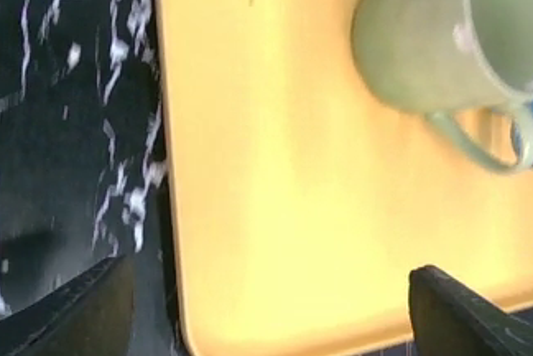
Input: Suppose the wrist-camera picture is spun 180 degrees. Of the handle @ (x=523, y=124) or the mug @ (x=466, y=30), which ends up closer to the image's top?
Output: the handle
Input: Sorting detections by x descending, would the mug come after or before an object sitting exactly at the image centre?
Output: before
Input: Gust hitting the mug on its centre-facing side: would it move right or left in the photo?
Output: right
Input: As the wrist camera sees it, which direction, right or left, takes the gripper away from contact with the handle?
Output: left
Input: Would the handle get closer to the centre if the camera's view shifted right?
Output: yes
